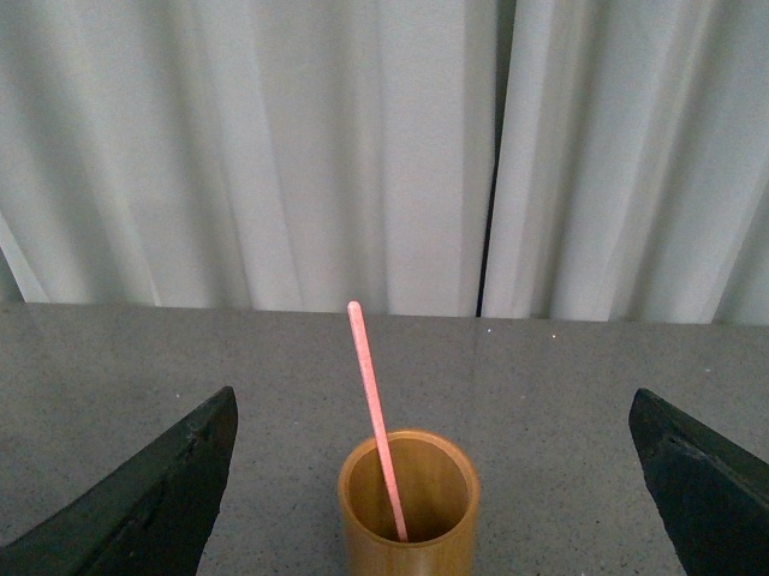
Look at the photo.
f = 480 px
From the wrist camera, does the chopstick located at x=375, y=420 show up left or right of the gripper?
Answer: Left
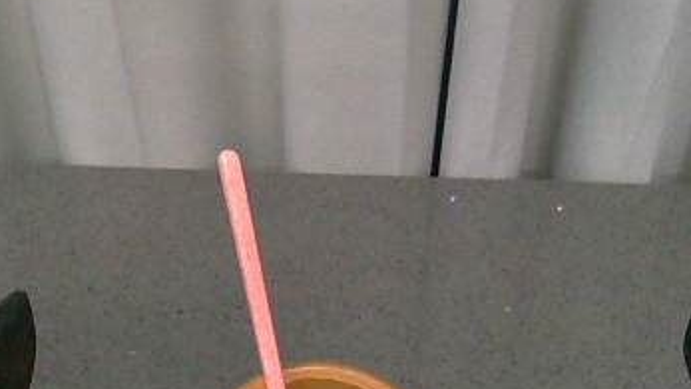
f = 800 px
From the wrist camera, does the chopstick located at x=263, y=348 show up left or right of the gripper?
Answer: Left
